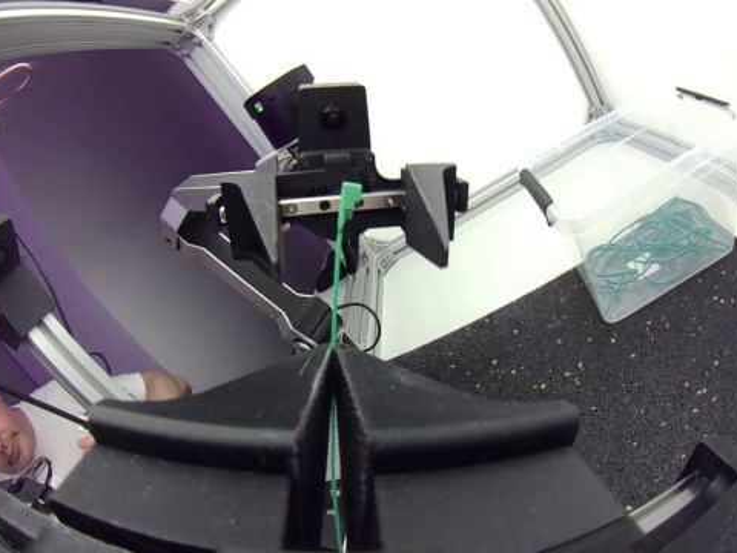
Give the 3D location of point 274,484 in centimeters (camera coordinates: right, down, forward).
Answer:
(-1.1, 2.6, 3.6)

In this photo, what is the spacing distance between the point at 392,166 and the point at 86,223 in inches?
52.19

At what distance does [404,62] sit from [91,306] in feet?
4.60

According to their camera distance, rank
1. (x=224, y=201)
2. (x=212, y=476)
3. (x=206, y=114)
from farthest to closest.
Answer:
(x=206, y=114) → (x=224, y=201) → (x=212, y=476)

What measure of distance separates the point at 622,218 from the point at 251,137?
74.7 cm

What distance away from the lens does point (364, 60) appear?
0.66m

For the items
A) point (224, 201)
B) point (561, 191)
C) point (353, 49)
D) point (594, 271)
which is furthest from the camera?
point (353, 49)

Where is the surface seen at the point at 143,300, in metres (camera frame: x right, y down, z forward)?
(-0.994, 0.118, 1.321)

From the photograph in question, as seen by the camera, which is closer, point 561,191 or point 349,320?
point 561,191

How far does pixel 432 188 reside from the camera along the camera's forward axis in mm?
178

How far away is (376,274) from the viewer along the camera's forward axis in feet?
2.65

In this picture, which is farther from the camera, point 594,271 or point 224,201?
point 594,271

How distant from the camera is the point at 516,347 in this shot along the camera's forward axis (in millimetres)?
426

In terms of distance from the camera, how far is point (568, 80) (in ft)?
2.09

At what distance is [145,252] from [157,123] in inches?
33.25

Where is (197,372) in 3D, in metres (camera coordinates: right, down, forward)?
(-0.791, 0.461, 1.453)

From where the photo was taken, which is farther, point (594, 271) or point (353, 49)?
point (353, 49)

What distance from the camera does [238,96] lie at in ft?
2.23

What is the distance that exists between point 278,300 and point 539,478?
20.41 inches

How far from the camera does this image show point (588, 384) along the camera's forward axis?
0.32 metres

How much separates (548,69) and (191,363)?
1730 millimetres

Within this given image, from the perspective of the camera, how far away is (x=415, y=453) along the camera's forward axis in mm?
38

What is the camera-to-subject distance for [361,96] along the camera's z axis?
195mm
